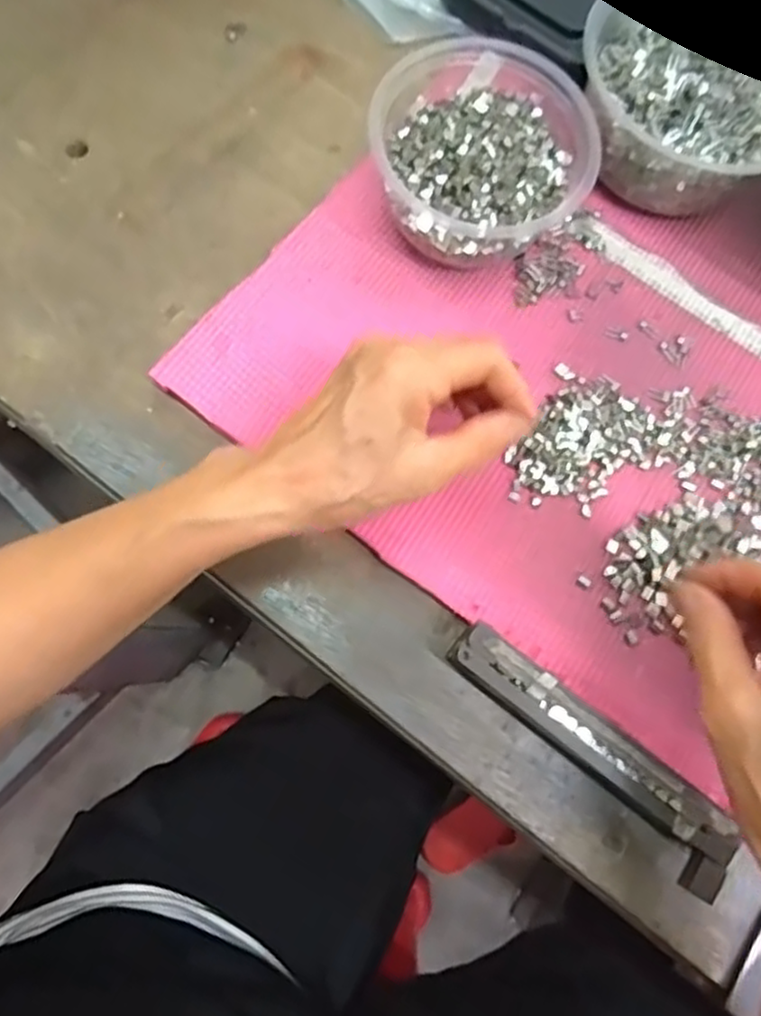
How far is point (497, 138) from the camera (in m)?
0.348
